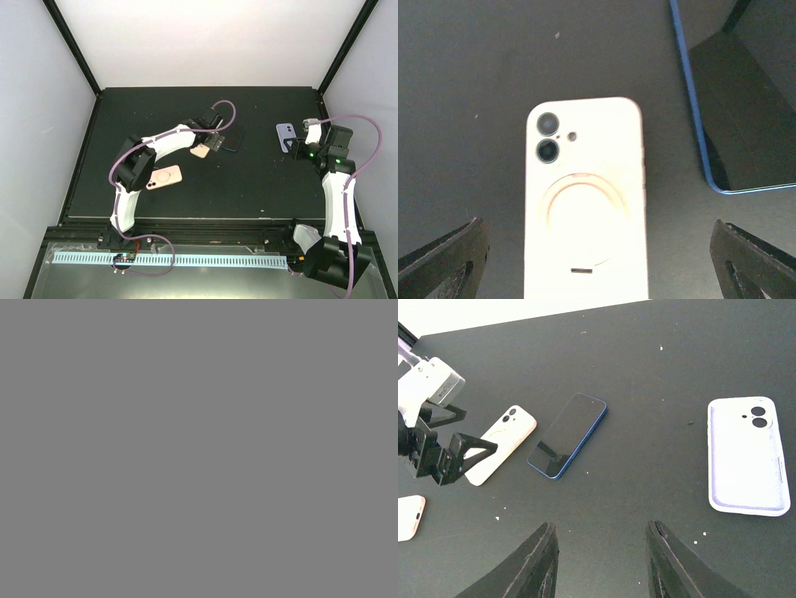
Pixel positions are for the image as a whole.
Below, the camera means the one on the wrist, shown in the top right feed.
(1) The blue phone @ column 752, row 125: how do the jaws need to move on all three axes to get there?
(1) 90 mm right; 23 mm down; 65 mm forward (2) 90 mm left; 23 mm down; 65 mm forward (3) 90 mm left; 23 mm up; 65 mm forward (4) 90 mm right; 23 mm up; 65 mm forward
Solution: (4)
